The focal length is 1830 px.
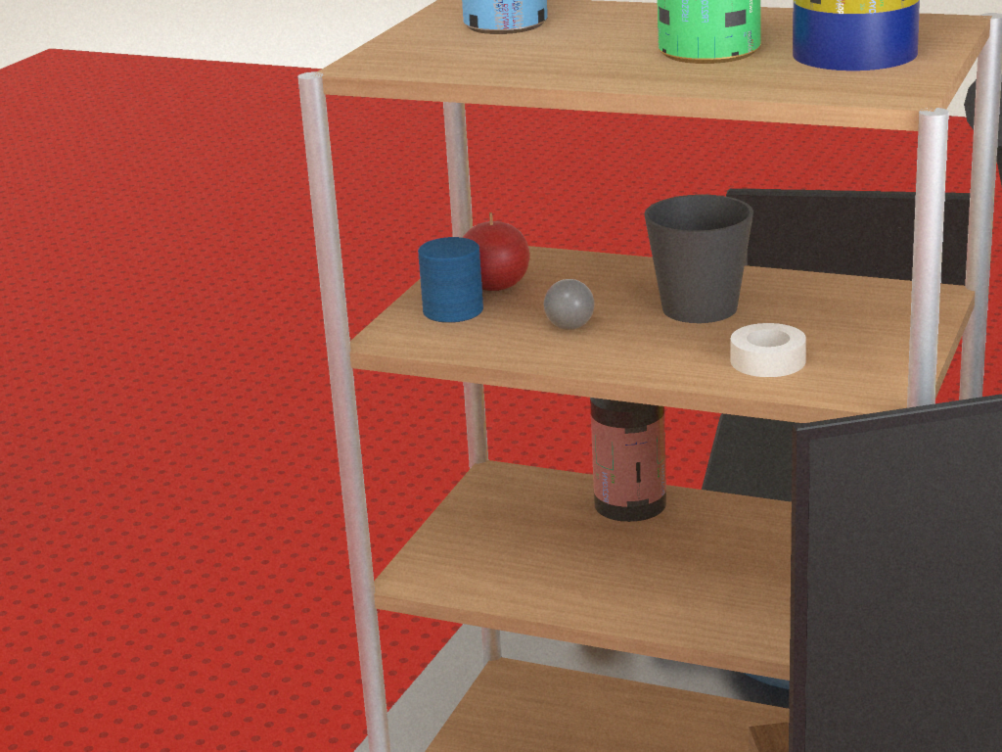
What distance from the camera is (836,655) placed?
1.25m

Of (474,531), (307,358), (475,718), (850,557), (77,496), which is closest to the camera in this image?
(850,557)

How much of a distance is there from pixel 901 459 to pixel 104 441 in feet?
10.58

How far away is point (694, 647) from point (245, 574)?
2.30 meters

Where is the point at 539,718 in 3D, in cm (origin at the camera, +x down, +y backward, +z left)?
(32.2, -172.5, -3.6)

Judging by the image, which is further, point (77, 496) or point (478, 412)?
point (77, 496)

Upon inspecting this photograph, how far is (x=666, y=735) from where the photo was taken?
1.69 meters

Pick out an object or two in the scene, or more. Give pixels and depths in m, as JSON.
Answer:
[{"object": "cup", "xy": [699, 258], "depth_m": 1.408}]

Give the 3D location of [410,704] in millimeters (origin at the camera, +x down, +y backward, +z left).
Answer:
(319, -1780, 88)

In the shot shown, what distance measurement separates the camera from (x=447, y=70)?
1329 millimetres

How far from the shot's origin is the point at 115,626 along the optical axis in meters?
3.47

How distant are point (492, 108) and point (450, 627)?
10.849 ft

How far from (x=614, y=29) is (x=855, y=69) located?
0.713ft

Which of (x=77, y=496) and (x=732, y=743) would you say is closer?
(x=732, y=743)

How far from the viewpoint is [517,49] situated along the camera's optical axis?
1372 millimetres

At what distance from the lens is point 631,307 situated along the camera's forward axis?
147.7cm

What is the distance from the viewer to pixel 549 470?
170.2 cm

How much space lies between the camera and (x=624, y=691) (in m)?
1.76
